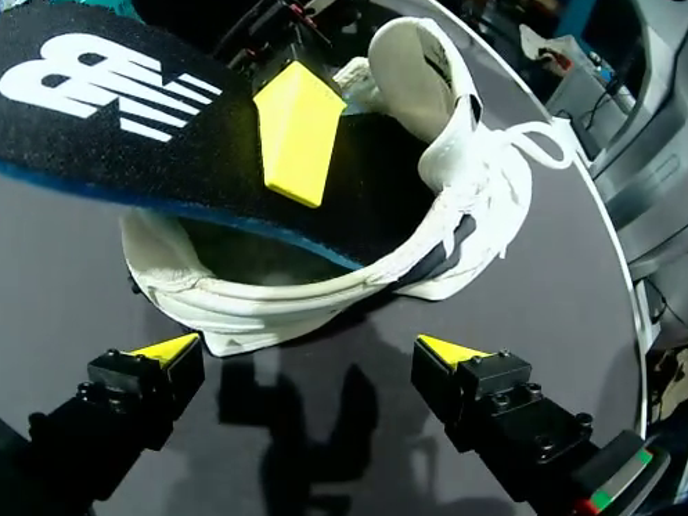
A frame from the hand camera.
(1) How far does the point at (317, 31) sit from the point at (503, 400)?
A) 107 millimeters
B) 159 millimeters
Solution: B) 159 millimeters
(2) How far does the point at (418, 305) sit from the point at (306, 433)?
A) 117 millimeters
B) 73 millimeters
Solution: A) 117 millimeters
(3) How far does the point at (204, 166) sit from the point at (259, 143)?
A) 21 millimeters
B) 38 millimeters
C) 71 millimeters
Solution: A) 21 millimeters
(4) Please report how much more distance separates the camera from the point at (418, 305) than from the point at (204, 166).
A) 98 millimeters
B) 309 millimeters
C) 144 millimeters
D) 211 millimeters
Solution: C) 144 millimeters
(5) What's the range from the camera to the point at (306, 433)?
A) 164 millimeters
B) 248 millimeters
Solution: A) 164 millimeters
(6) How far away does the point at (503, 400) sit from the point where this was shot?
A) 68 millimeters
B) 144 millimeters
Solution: A) 68 millimeters
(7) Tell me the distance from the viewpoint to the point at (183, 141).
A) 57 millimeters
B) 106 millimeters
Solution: A) 57 millimeters
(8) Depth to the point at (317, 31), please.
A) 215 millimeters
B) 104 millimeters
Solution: B) 104 millimeters
